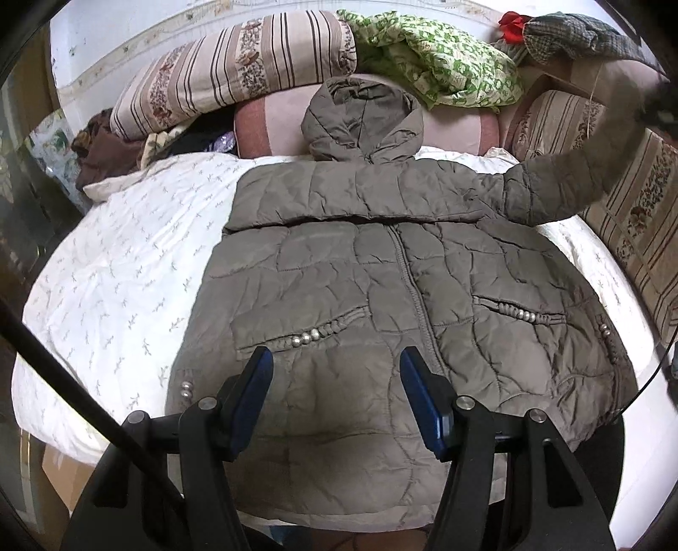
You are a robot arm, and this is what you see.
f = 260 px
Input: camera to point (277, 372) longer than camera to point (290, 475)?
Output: Yes.
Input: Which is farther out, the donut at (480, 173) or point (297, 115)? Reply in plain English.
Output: I can't tell, because I don't see any donut.
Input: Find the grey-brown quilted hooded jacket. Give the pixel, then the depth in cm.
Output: (382, 271), 29.5 cm
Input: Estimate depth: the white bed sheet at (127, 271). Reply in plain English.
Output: In camera coordinates, the white bed sheet at (127, 271) has a depth of 34.6 cm.
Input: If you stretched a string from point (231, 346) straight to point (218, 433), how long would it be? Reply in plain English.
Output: The vector from point (231, 346) to point (218, 433) has a length of 18.7 cm.
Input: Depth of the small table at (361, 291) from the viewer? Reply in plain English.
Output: The camera can't see the small table from here.
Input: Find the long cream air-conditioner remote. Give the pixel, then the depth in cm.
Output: This photo doesn't show any long cream air-conditioner remote.
